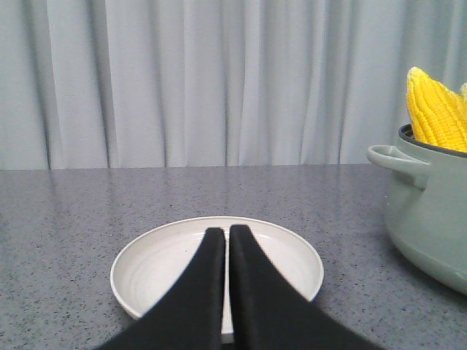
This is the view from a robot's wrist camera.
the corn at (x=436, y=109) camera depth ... 37.3 centimetres
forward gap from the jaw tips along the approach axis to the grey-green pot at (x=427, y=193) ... 18.4 centimetres
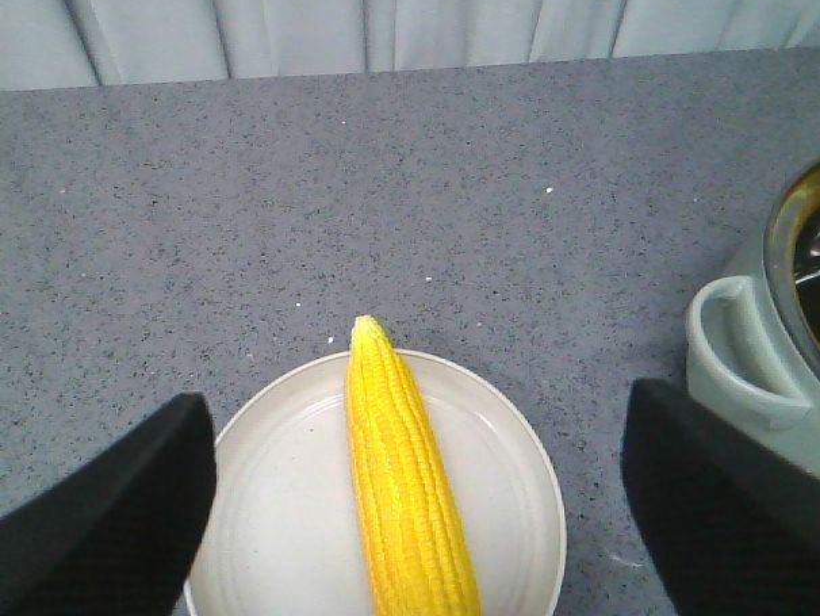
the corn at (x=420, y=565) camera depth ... 30.9 centimetres
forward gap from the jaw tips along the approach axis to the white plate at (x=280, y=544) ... 17.6 centimetres
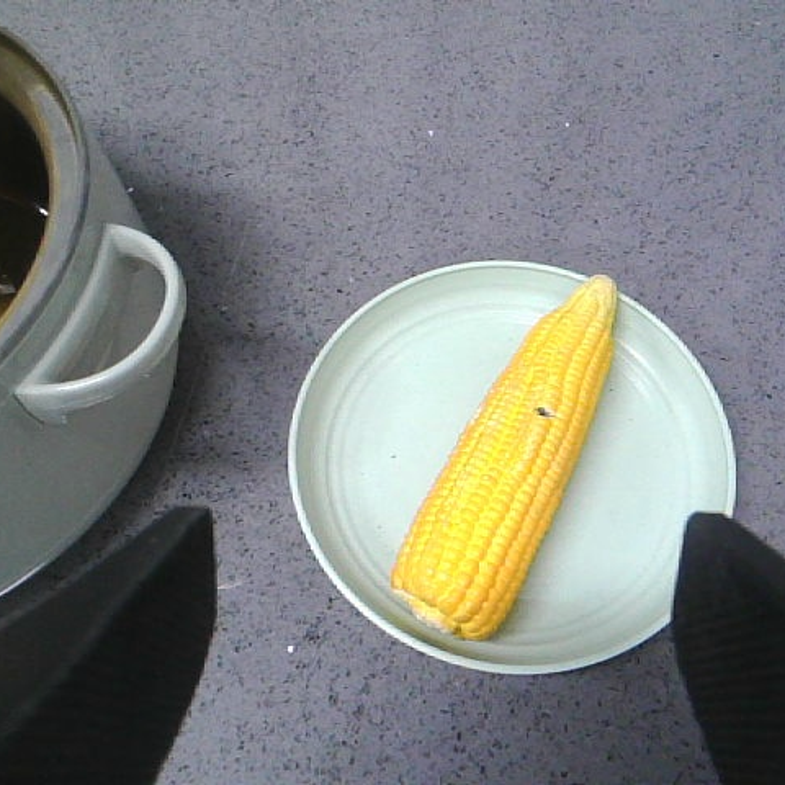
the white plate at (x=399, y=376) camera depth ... 39.3 centimetres
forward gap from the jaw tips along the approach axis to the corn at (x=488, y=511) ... 17.4 centimetres
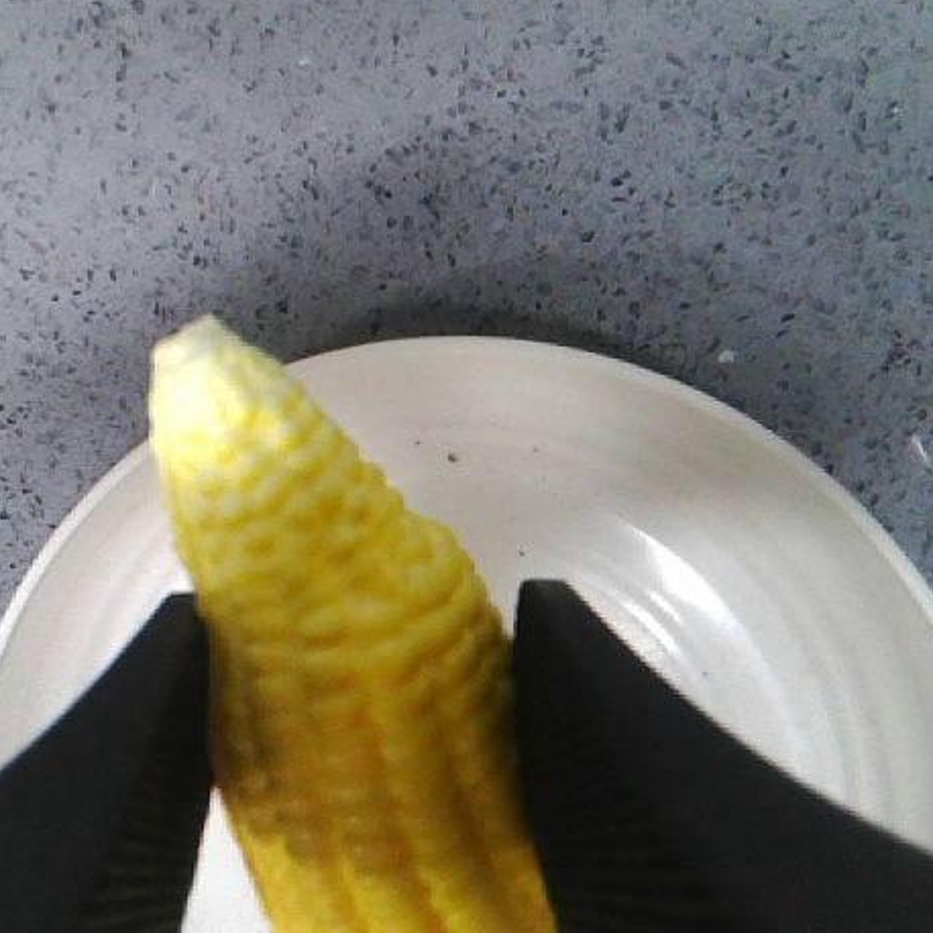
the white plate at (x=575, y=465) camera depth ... 19.7 centimetres
